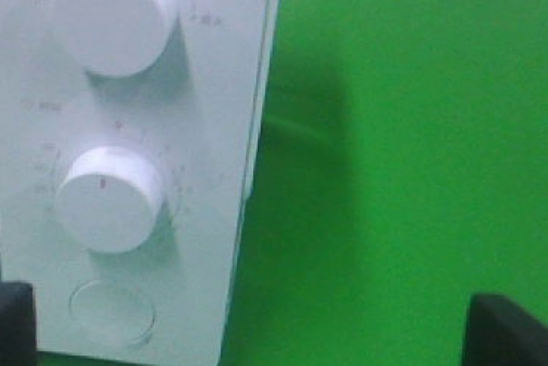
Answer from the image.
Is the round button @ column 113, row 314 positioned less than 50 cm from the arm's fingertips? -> yes
